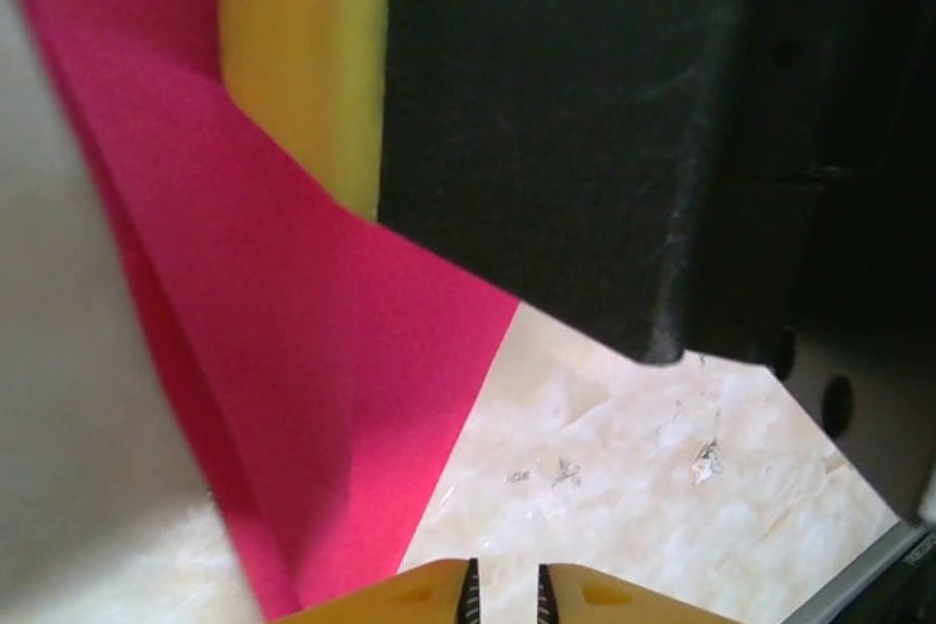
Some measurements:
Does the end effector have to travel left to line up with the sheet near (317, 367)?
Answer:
yes
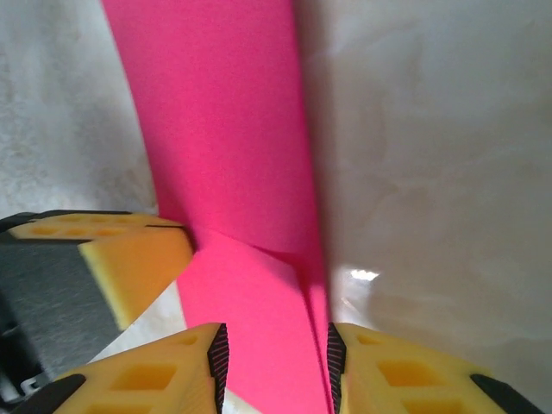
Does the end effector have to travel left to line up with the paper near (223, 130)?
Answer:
yes
